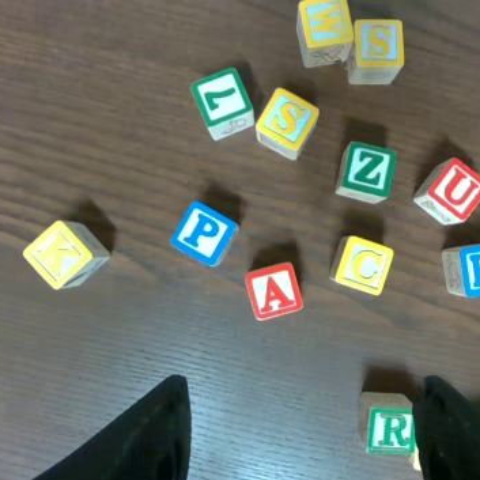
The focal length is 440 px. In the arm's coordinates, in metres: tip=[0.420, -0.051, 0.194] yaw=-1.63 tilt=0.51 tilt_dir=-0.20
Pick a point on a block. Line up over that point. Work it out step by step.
Block: pixel (273, 288)
Going straight down, the gripper lands at: (274, 315)
Error right in the image ≈ -0.001 m
Error up in the image ≈ 0.016 m
Image right, in the arm's axes = (cos(yaw), sin(yaw)) = (cos(-1.63), sin(-1.63)) = (-0.059, -0.998)
Image up, in the arm's axes = (-sin(yaw), cos(yaw)) = (0.998, -0.059)
Move = error right * image right + error up * image up = -0.001 * (-0.059, -0.998) + 0.016 * (0.998, -0.059) = (0.016, 0.000) m
New position = tip + move = (0.420, -0.051) + (0.016, 0.000) = (0.436, -0.051) m
Distance to move = sqrt(0.016^2 + 0.000^2) = 0.016 m
Already lined up (within 0.02 m)? 0.016 < 0.02, so yes
